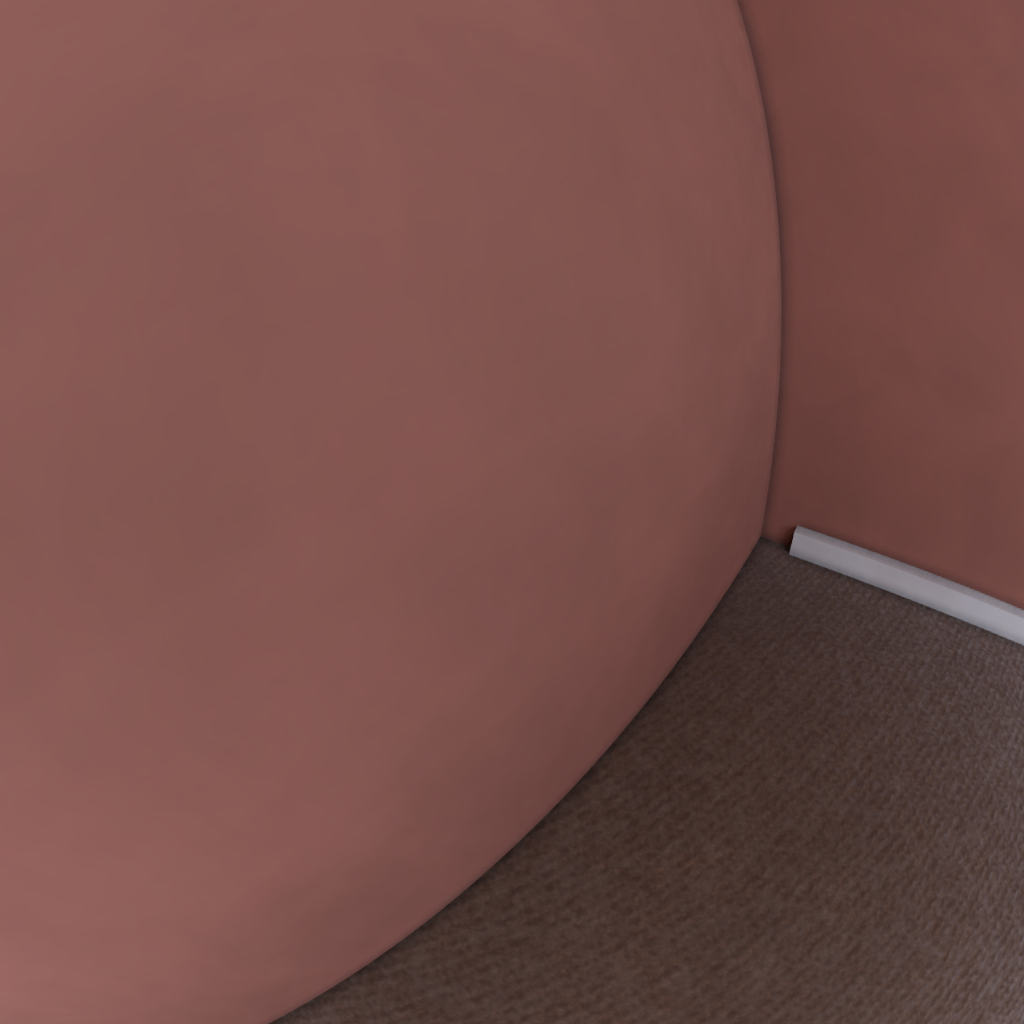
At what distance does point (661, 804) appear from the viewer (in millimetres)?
750

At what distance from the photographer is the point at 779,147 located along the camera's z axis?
69.7cm

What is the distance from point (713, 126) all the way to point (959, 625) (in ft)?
4.660

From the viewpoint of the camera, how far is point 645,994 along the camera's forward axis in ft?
1.395

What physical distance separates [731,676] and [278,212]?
3.859ft

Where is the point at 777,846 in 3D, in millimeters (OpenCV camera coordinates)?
(517, 652, 598)

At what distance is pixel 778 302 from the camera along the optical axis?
3.017 ft

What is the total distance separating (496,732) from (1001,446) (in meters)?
1.312

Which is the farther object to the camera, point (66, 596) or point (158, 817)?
point (158, 817)

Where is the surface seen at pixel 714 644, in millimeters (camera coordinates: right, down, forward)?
(527, 345, 1058)

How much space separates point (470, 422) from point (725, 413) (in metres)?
0.624

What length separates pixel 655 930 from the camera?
1.742 feet

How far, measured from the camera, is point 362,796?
0.398m

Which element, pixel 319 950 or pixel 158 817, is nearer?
pixel 158 817

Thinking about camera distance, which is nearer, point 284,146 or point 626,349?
point 284,146

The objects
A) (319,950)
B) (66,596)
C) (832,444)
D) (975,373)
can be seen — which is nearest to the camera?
(66,596)

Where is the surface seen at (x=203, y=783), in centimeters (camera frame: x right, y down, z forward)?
(-25.4, 22.4, 26.2)

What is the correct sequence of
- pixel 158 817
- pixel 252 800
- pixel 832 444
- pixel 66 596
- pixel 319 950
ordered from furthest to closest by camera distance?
pixel 832 444 → pixel 319 950 → pixel 252 800 → pixel 158 817 → pixel 66 596

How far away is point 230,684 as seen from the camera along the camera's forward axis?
27.0 centimetres

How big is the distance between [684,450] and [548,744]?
20.63 inches

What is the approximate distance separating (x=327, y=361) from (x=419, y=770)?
437 mm

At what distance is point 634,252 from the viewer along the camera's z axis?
45.4 cm

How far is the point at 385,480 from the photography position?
0.325m
